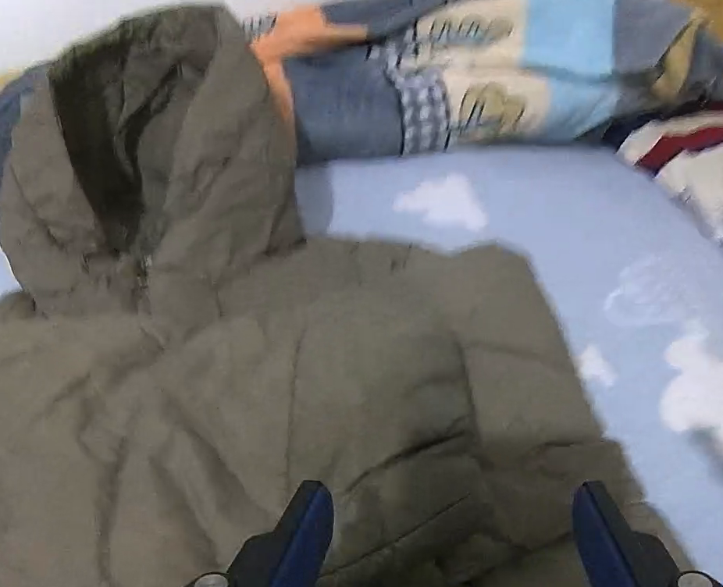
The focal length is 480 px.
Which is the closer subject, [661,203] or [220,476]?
[220,476]

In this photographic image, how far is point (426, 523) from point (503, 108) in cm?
51.6

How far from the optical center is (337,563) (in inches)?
5.72

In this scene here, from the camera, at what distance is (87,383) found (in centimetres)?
24.0

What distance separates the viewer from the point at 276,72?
0.521 m

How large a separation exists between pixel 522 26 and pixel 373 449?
0.616 m

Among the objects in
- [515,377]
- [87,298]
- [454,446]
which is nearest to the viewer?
[454,446]

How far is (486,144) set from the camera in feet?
1.927

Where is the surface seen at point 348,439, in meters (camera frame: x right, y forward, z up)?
(-0.005, 0.168, -0.052)

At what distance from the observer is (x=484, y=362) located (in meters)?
0.225

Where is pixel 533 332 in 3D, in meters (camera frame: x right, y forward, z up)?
(0.091, 0.243, -0.020)

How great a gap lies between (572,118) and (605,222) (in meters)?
0.192

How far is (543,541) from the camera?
0.171m

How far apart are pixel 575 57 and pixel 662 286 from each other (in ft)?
1.128

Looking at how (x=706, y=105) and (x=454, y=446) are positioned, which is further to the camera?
(x=706, y=105)

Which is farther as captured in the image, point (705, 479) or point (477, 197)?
point (477, 197)

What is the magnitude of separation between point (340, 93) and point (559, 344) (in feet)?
1.280

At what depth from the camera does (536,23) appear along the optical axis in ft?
1.815

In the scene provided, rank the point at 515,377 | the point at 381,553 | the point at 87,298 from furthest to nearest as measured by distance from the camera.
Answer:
the point at 87,298 → the point at 515,377 → the point at 381,553

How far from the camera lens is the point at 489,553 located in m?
0.166

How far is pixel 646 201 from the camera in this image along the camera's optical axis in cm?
52.5

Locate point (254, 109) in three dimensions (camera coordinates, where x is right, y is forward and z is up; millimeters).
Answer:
(-84, 336, 137)
